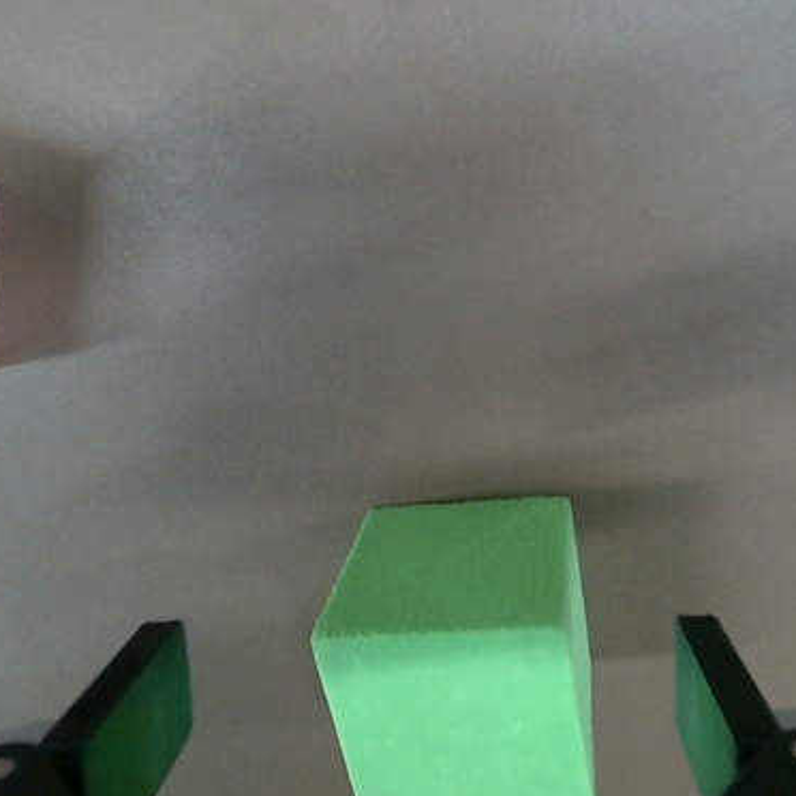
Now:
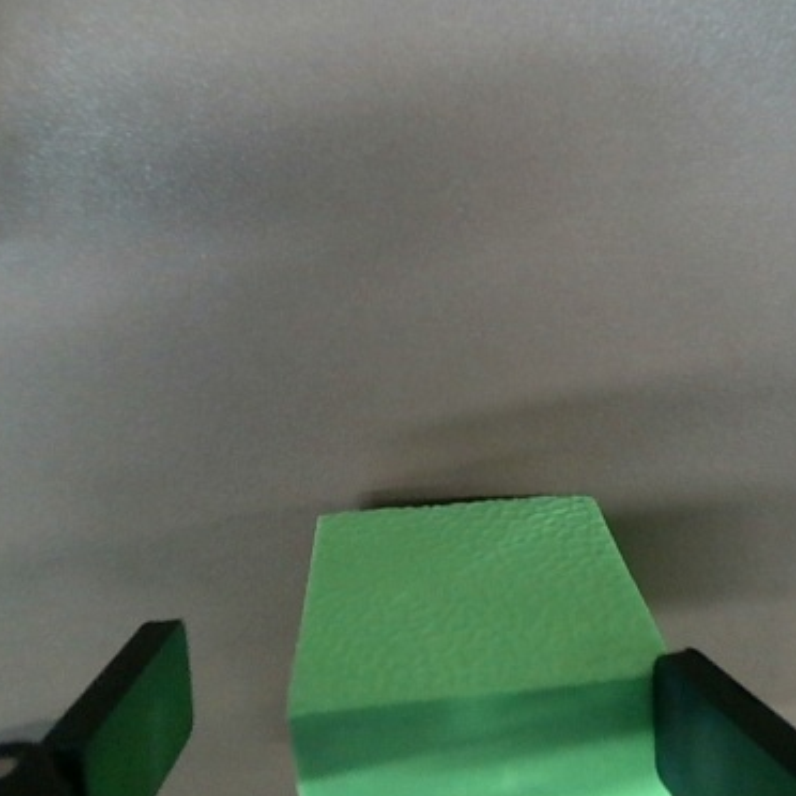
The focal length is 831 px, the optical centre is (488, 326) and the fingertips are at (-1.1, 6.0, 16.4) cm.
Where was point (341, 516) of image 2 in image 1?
[383, 511]
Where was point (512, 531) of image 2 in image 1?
[499, 523]
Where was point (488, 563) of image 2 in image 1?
[474, 545]
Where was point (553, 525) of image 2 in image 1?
[530, 517]
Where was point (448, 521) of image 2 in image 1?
[456, 515]
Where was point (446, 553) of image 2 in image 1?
[446, 538]
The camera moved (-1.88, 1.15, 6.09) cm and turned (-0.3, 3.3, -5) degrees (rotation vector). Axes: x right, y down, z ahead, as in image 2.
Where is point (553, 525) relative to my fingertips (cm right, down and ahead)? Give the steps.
In image 1: (530, 517)
Lens distortion: small
Without the rotation = (530, 517) rotated by (0.3, -3.3, 5) degrees = (466, 513)
Parallax in x = 466 - 553 = -87 px
Pixels from centre = 466 - 488 = -22 px
Depth = (focal length · move right - pixels from centre · move ahead) / parallax = (831 · (-1.88) - (-22) · 6.09) / (-87) = (-1562.28 - (-133.98)) / (-87) = -1428.3 / (-87) = 16.4 cm
Right of the camera = (x - centre x) · depth / focal length = (553 - 488) · 16.4 / 831 = 1.3 cm
Down from the camera = (y - centre y) · depth / focal length = (525 - 326) · 16.4 / 831 = 3.9 cm
From the fingertips = (right, down, depth) - fingertips = (1.3, 3.9, 16.4) - (-1.1, 6.0, 16.4) = (2.4, -2.1, 0.0) cm
Would the fingertips close on that exact spot? no
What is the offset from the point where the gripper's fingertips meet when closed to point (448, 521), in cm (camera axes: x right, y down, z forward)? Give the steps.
In image 1: (456, 515)
Lens distortion: small
Without the rotation = (456, 515) rotated by (0.3, -3.3, 5) degrees = (392, 506)
Parallax in x = 392 - 448 = -56 px
Pixels from centre = 392 - 488 = -96 px
Depth = (focal length · move right - pixels from centre · move ahead) / parallax = (831 · (-1.88) - (-96) · 6.09) / (-56) = (-1562.28 - (-584.64)) / (-56) = -977.64 / (-56) = 17.5 cm
Right of the camera = (x - centre x) · depth / focal length = (448 - 488) · 17.5 / 831 = -0.8 cm
Down from the camera = (y - centre y) · depth / focal length = (521 - 326) · 17.5 / 831 = 4.1 cm
From the fingertips = (right, down, depth) - fingertips = (-0.8, 4.1, 17.5) - (-1.1, 6.0, 16.4) = (0.3, -1.9, 1.1) cm
Would the fingertips close on that exact spot? maybe
